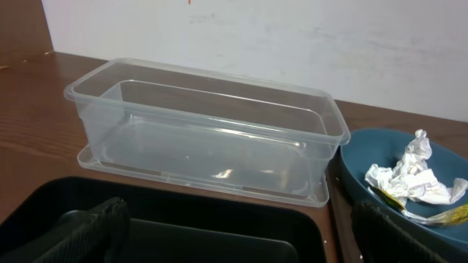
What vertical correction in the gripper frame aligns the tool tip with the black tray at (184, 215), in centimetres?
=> Move 13.1 centimetres down.
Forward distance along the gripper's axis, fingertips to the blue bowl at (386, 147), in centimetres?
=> It's 28.1 centimetres.
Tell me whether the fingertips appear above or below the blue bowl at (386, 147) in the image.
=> The fingertips appear below the blue bowl at (386, 147) in the image.
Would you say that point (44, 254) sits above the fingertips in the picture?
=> No.
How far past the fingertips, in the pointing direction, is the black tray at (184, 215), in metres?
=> Still 0.123 metres.
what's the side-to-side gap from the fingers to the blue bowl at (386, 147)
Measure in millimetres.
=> Probably 238 millimetres to the right.
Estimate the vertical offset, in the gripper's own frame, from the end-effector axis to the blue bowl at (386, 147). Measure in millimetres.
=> Shift 143 millimetres down.
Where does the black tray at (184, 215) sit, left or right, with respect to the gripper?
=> Should be left.
